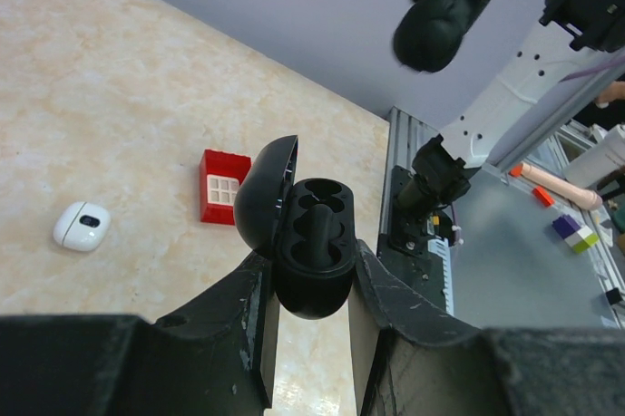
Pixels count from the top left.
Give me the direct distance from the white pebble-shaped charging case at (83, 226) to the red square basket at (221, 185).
Approximately 18.4 cm.

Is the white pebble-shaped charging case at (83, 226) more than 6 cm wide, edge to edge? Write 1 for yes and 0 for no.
0

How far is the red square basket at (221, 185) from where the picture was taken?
Approximately 53.5 cm.

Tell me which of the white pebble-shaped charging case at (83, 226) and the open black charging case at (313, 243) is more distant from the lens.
The white pebble-shaped charging case.

